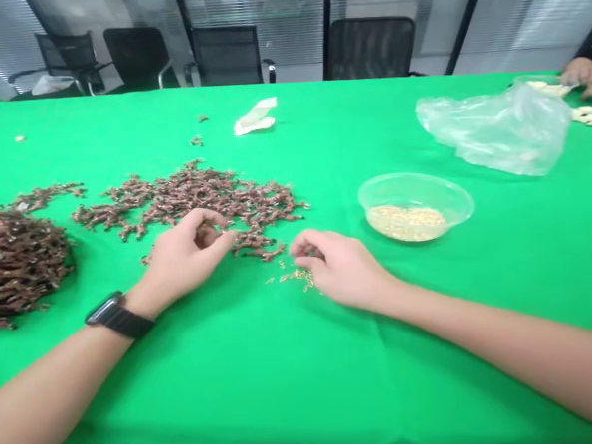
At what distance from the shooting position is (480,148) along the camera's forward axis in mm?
532

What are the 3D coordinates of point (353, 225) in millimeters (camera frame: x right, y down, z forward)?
(81, 6, 451)

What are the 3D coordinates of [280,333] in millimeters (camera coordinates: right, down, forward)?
(-16, 149, 340)

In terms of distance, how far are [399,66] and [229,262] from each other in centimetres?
165.1

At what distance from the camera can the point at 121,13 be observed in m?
3.085

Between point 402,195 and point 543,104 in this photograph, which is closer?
point 402,195

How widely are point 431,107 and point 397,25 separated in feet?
4.388

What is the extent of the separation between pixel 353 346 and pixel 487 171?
1.461 feet

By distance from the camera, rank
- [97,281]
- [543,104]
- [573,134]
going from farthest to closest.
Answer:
[573,134], [543,104], [97,281]

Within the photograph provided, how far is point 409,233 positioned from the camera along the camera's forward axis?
425 mm

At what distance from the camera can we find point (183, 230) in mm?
350

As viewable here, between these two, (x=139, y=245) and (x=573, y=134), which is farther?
(x=573, y=134)

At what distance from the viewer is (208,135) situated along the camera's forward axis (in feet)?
2.362

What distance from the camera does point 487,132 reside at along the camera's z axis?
51.7cm

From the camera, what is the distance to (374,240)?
1.398ft

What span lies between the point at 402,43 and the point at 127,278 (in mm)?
1799

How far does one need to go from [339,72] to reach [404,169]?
4.173 ft

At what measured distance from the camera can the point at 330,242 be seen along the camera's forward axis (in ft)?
1.148

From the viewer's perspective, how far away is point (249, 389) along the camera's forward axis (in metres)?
0.306

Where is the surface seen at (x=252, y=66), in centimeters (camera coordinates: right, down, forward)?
(-32.8, -155.4, 218.0)

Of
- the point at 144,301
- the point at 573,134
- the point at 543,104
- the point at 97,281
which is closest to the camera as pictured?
the point at 144,301

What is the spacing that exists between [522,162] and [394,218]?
0.287m
